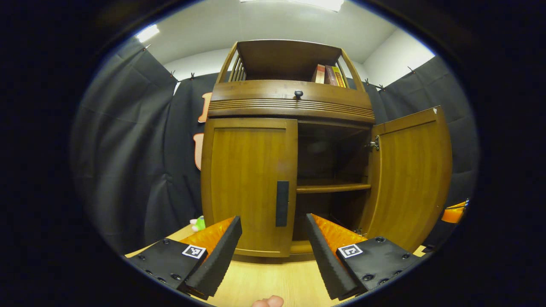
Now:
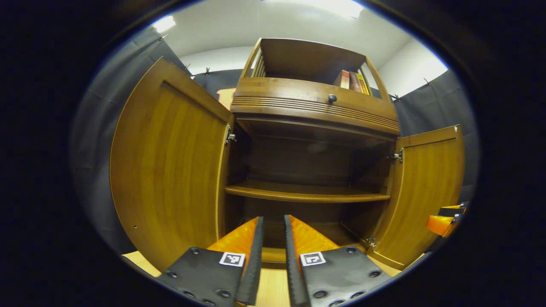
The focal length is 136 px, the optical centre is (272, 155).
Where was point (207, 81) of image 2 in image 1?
[192, 86]
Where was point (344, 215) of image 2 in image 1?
[333, 206]
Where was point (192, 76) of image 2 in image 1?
[178, 82]
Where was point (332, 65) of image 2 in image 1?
[309, 60]
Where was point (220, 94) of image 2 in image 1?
[205, 98]
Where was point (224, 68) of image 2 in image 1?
[209, 72]
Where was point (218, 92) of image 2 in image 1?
[203, 96]
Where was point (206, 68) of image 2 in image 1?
[191, 73]
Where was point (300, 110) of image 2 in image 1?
[269, 108]
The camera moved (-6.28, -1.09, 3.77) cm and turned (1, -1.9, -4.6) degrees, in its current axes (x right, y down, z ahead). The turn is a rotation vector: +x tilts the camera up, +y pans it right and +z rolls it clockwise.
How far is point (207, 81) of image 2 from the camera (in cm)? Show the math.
Match in image 1: (192, 86)
Lens distortion: too large to triangulate
Depth ≈ 98.1 cm
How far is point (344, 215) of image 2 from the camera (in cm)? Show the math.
Match in image 1: (333, 206)
Lens distortion: too large to triangulate
Depth ≈ 63.6 cm
